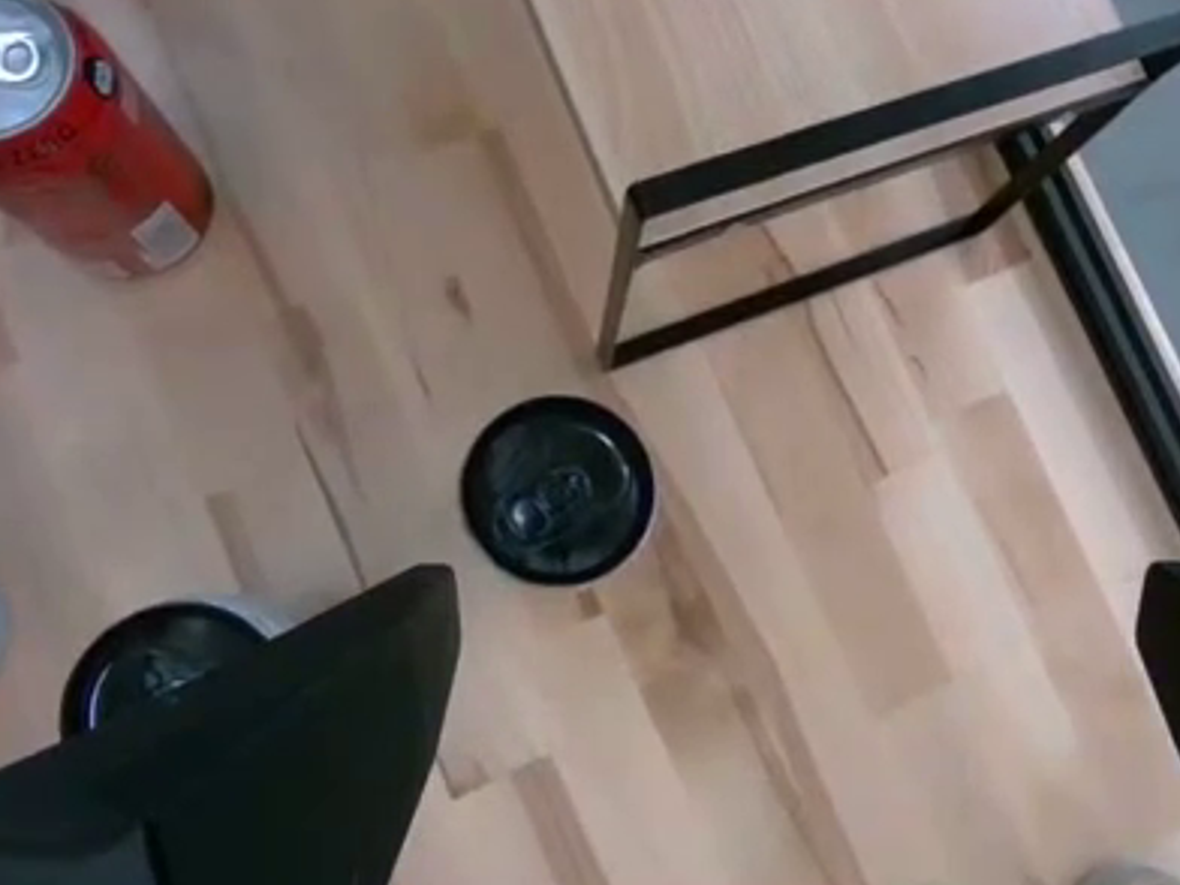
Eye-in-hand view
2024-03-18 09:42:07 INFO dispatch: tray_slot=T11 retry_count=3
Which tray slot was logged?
The logged tray slot was T11.
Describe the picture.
A wrist or gripper camera looks down at several drink cans on a wooden surface, beside a wooden-topped stand with a black frame, with dark gripper fingers at the edges.
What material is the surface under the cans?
Wood
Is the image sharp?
No, the image is somewhat soft and blurry.
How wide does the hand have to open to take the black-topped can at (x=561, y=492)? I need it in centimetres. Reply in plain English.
Probably around 5.4 cm.
